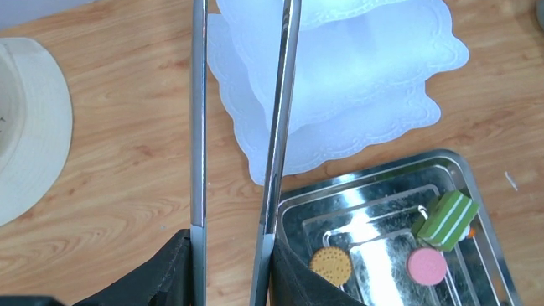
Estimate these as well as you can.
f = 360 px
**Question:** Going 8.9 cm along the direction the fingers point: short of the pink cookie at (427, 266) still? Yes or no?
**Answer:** Yes.

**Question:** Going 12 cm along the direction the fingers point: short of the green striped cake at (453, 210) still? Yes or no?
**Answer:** Yes.

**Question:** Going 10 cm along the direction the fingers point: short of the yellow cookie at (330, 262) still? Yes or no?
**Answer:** Yes.

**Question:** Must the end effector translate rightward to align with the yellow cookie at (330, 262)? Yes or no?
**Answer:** Yes.

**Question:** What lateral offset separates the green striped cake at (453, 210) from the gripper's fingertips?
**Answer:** Right: 10 in.

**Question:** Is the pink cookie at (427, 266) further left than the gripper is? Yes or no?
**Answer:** No.

